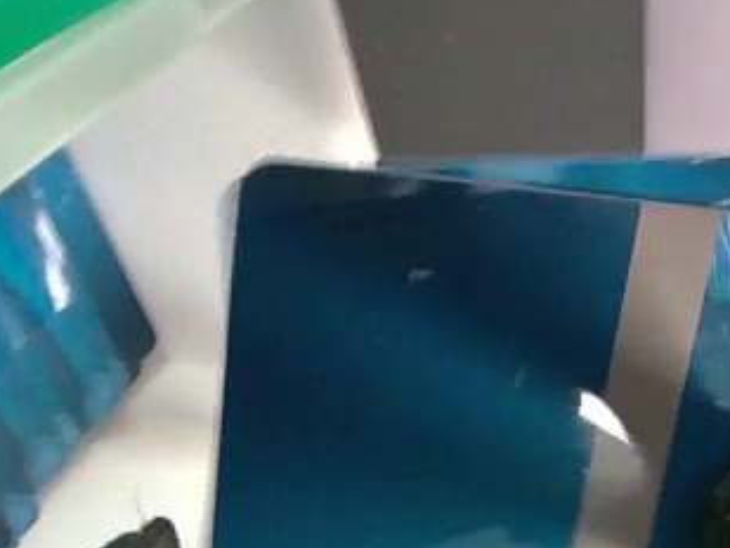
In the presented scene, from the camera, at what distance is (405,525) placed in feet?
0.30

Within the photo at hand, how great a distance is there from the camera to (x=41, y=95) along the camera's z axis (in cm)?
12.4

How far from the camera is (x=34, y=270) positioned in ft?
0.69

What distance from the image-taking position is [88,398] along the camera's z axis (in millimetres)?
226

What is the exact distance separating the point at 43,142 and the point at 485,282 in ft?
0.22

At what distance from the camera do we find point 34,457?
215 millimetres

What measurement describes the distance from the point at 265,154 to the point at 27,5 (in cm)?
7.6

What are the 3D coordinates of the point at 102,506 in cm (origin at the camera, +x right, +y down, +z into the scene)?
(-5.9, 5.3, 22.0)

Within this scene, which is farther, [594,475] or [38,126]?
[38,126]

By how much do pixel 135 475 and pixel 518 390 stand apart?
0.16m

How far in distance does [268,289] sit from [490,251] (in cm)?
2.0

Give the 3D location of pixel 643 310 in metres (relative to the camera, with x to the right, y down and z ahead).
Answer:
(0.027, 0.004, 0.086)

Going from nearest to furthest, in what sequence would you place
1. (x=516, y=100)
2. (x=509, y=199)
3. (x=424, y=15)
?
(x=509, y=199) → (x=424, y=15) → (x=516, y=100)

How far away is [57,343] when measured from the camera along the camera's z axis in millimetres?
217

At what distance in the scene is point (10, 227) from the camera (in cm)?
20.3

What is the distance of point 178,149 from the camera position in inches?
8.07

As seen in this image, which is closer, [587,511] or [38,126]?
[587,511]

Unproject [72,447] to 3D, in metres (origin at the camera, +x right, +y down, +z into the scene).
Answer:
(-0.067, 0.040, 0.224)

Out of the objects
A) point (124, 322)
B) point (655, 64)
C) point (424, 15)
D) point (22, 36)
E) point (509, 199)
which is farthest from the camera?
point (655, 64)

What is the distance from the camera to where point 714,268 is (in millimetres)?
87

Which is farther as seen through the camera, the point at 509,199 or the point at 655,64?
the point at 655,64
